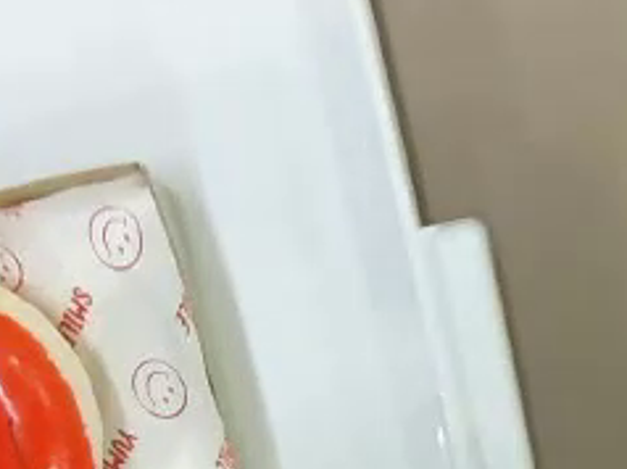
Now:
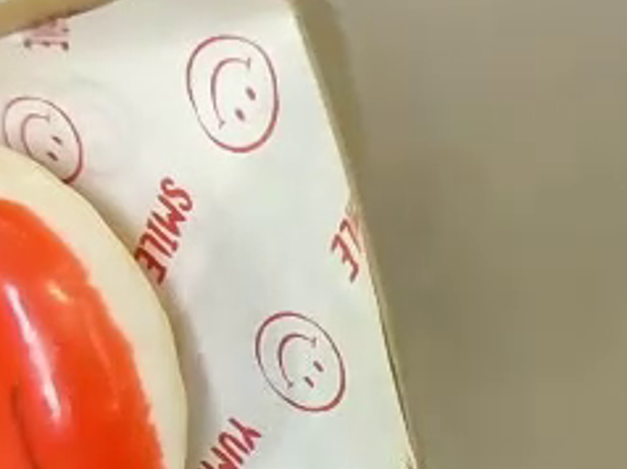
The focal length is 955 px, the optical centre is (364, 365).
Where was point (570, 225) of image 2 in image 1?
out of view
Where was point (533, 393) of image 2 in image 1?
out of view
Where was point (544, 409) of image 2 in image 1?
out of view
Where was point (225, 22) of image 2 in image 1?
moved
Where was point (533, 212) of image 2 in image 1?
out of view
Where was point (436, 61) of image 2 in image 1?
out of view
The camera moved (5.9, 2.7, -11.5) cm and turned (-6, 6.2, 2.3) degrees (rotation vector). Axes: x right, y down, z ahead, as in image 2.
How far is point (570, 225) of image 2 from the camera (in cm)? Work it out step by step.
In image 1: out of view, so can't triangulate
Depth ≈ 35.6 cm
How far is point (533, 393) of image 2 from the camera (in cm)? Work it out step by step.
In image 1: out of view, so can't triangulate
Depth ≈ 38.4 cm
